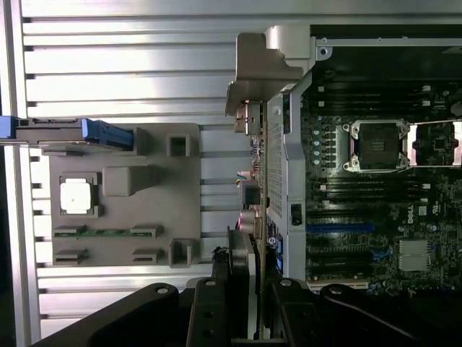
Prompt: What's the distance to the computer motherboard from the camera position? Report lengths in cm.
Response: 40.6

